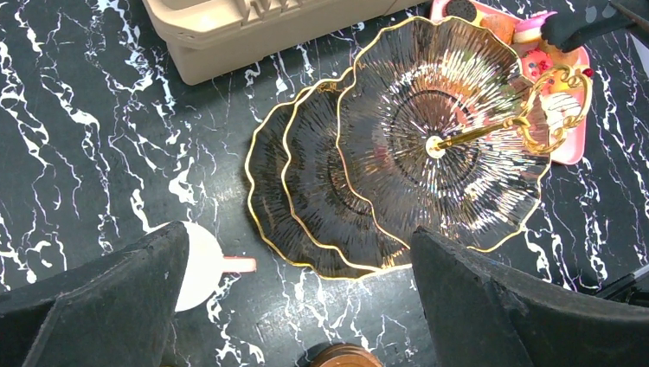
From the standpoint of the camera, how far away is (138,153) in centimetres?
43.6

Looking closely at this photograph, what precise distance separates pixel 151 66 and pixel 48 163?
165 mm

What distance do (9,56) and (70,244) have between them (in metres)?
0.228

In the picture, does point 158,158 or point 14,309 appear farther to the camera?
point 158,158

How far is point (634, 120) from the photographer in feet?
2.279

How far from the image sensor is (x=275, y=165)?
0.443 meters

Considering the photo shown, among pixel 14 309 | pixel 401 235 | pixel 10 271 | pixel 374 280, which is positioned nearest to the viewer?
pixel 14 309

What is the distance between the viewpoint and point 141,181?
1.421ft

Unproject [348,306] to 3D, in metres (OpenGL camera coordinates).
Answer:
(0.031, -0.161, -0.490)

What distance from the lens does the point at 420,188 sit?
25.9 centimetres

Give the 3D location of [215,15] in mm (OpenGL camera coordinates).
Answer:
(-87, 134, -293)

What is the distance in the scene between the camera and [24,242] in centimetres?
38.8

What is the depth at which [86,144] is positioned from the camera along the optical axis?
0.420 m

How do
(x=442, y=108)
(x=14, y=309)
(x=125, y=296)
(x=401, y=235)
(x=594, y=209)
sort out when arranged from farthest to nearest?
(x=594, y=209), (x=442, y=108), (x=401, y=235), (x=125, y=296), (x=14, y=309)

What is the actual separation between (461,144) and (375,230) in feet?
0.399

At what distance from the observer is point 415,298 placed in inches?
20.49

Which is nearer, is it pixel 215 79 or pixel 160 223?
pixel 160 223

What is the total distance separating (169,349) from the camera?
41.9cm

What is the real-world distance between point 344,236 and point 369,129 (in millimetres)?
130

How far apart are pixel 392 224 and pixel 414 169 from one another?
0.044 meters

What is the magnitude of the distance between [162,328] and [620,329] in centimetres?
11.8

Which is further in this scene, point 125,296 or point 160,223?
point 160,223

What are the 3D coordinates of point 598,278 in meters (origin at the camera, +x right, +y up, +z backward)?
(0.441, -0.153, -0.621)
